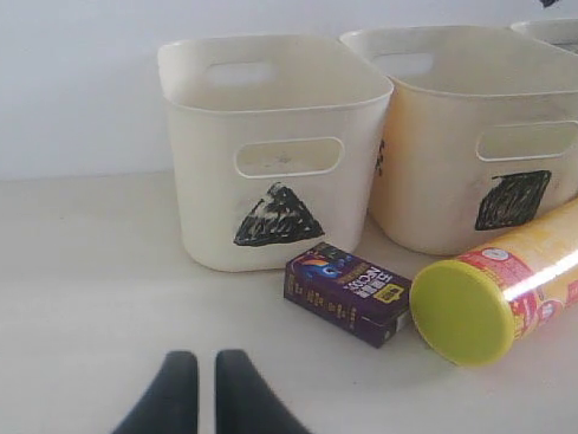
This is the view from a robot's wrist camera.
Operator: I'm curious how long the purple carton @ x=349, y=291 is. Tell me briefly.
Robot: Roughly 9.4 cm at its longest.
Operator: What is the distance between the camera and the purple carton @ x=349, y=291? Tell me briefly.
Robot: Close to 40.2 cm.
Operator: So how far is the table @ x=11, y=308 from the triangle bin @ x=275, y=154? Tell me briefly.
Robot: Approximately 24.1 cm.
